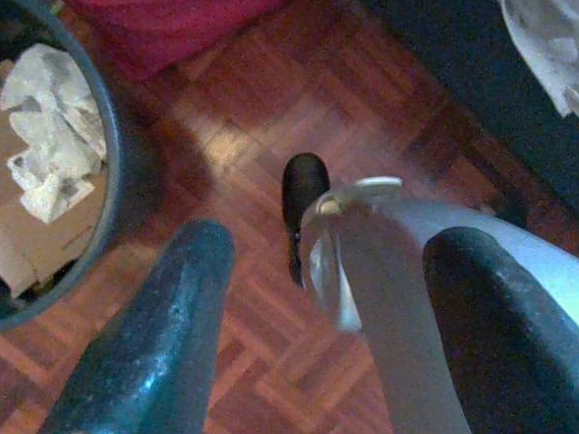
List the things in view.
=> Dark bin, crumpled white paper, brown cardboard-like material, black object, pale grey object, red material, white crumpled item, parquet floor, gripper fingers
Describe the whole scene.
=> The camera looks down past dark gripper fingers at a reddish-brown parquet floor, where a slim black object lies near the middle. A dark bin with crumpled white paper in it is on the left, and some red material is at the top. A pale grey object reaches in from the right, and there is a dark area with something white in the upper right corner.
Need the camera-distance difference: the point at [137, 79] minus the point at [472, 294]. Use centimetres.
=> 52.0
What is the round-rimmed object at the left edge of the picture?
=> It is a dark bin with crumpled white paper and brown cardboard-like material inside.
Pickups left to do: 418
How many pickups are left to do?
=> 418 pickups
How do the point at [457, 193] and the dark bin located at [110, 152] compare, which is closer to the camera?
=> dark bin located at [110, 152]
